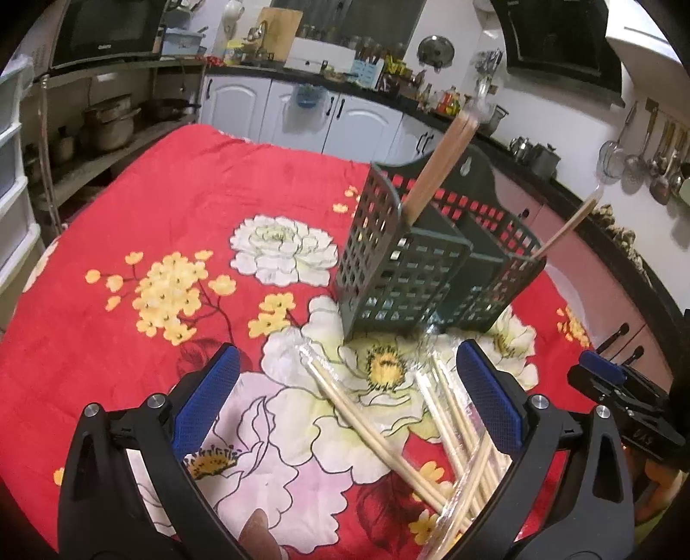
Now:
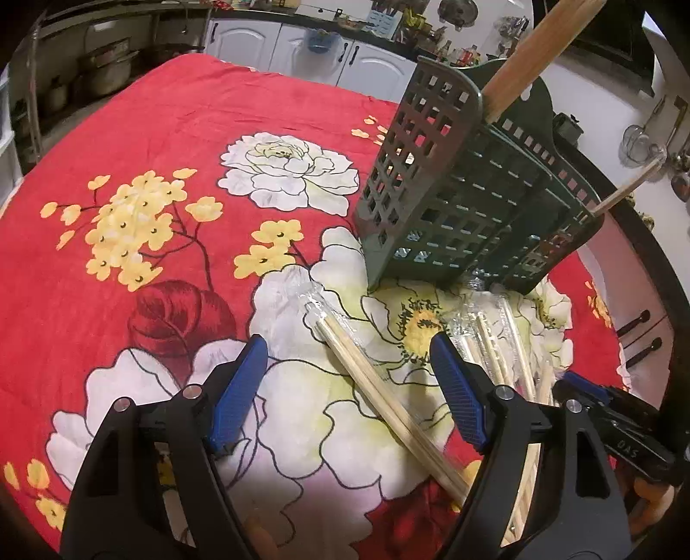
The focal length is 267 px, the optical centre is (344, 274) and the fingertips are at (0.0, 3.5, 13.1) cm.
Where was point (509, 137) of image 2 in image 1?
[447, 214]
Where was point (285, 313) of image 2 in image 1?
[285, 359]
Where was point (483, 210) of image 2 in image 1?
[421, 278]
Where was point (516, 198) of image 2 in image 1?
[447, 265]
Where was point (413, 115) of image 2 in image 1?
[366, 214]
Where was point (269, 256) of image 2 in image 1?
[272, 321]
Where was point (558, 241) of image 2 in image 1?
[502, 287]
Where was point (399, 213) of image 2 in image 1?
[360, 287]
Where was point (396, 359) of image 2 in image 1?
[364, 388]
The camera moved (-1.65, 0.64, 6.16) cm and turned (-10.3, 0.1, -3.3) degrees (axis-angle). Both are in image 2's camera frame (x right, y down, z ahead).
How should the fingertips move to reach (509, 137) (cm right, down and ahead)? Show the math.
In image 1: (447, 214)
Lens distortion: too large to triangulate
Depth ~ 15.4 cm
Right of the camera ~ 12.5 cm
Down from the camera ~ -10.4 cm
From the fingertips = (right, down, depth) - fingertips = (12.5, -10.4, 15.4) - (0.0, 3.5, 13.1) = (12.5, -13.9, 2.3) cm
Would the fingertips close on that exact spot? no
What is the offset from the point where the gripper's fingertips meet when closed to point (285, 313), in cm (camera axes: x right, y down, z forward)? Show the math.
In image 1: (285, 359)
Lens distortion: small
Without the rotation = (285, 359) rotated by (10.3, -0.1, 3.3) degrees = (284, 305)
Disparity in y = 305 - 313 = -8 px, too small to triangulate
Depth ~ 12.2 cm
Right of the camera ~ -2.8 cm
Down from the camera ~ 1.9 cm
From the fingertips = (right, down, depth) - fingertips = (-2.8, 1.9, 12.2) - (0.0, 3.5, 13.1) = (-2.8, -1.6, -0.9) cm
Would the fingertips close on that exact spot? maybe
